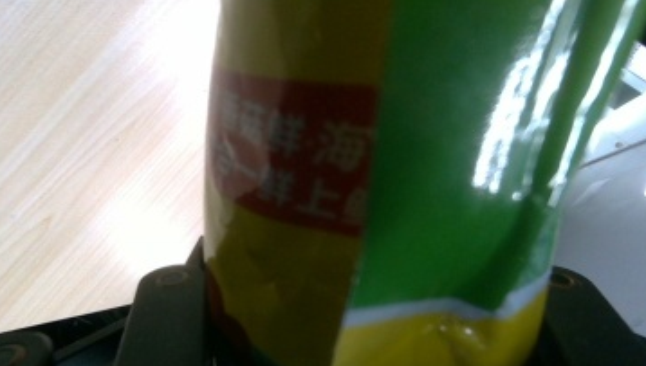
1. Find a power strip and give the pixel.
No power strip visible
2. Estimate the camera's range to the point at (x=350, y=101). Measure in centimetres. Round it. Say it as you would aloud.
Five centimetres
3. Of the point at (x=181, y=148) and the point at (x=60, y=211), is the latter farther from the camera? (Y/N)
N
